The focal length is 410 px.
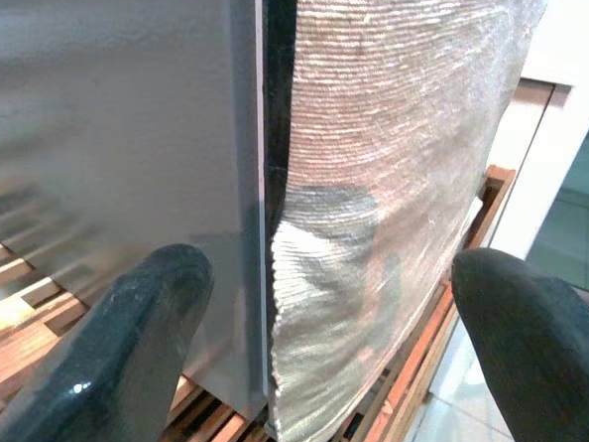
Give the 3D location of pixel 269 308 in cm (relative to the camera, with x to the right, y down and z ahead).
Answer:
(-1.0, 3.7, 16.8)

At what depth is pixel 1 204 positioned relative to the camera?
34.6 cm

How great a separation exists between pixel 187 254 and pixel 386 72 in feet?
0.266

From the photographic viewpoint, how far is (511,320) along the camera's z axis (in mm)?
75

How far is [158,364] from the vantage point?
7.1 cm

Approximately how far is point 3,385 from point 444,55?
1.066 ft

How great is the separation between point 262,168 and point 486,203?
50.9 cm

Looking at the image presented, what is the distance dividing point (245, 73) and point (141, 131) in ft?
0.229

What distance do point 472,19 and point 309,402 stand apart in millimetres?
184

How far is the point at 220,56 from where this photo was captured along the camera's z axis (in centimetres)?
13.0

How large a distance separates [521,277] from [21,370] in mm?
315

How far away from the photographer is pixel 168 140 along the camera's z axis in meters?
0.167

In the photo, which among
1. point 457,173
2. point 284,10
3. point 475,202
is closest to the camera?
point 284,10

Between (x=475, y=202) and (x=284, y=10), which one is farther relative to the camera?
(x=475, y=202)

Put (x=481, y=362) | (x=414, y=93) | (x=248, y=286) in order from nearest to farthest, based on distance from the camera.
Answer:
1. (x=481, y=362)
2. (x=414, y=93)
3. (x=248, y=286)

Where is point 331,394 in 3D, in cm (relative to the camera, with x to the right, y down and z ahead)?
(2.0, 9.0, 20.4)

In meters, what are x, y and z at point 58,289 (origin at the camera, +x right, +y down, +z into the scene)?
(-0.207, 0.060, 0.351)

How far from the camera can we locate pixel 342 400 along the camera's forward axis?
217 mm

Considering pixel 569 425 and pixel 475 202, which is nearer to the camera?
pixel 569 425

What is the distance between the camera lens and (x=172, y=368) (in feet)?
0.262

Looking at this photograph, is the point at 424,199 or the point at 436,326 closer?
the point at 424,199

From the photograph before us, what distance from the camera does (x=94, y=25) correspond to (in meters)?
0.162

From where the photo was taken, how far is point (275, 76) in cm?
12.4
